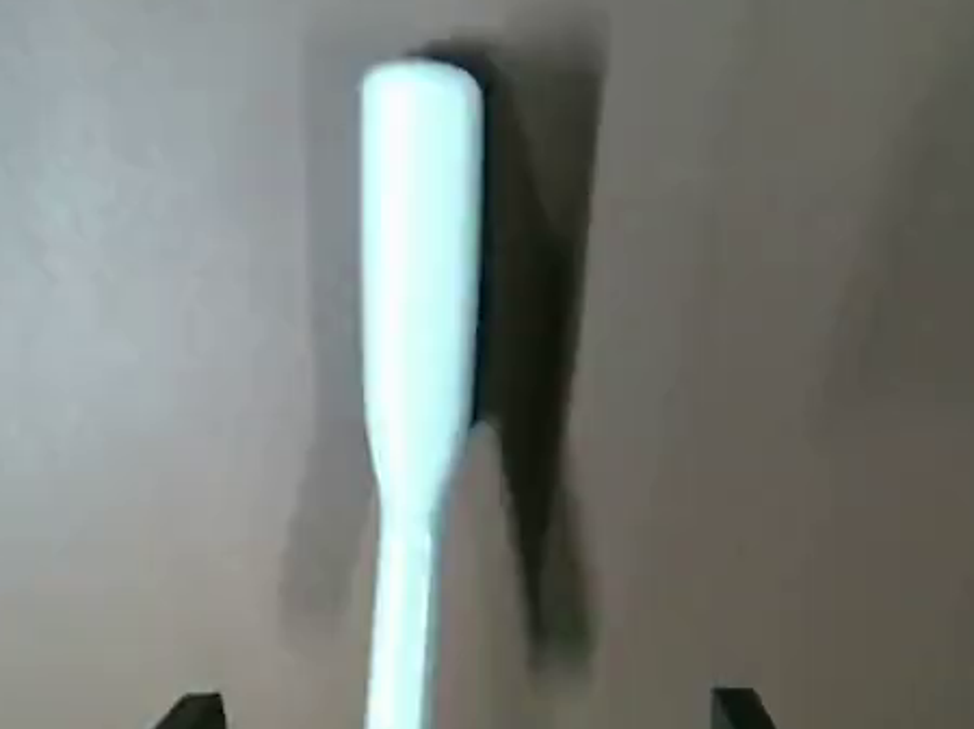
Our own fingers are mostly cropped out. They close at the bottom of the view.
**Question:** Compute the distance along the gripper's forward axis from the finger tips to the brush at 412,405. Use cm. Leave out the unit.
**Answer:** 14.2

